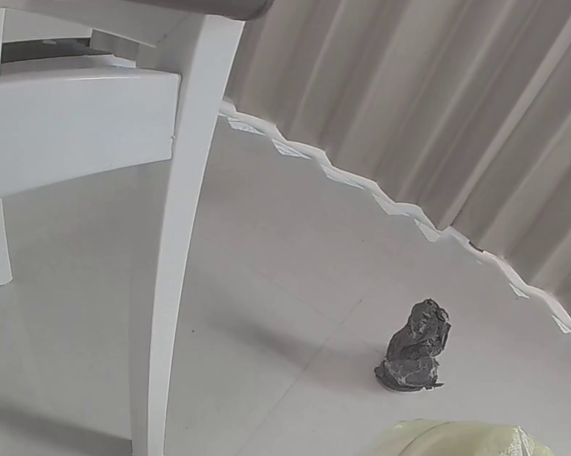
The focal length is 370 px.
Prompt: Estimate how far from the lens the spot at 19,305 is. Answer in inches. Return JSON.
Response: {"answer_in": 19.2}

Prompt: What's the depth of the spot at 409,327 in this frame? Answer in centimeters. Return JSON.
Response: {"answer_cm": 50.6}

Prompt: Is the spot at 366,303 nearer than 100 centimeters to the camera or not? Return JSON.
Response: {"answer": true}

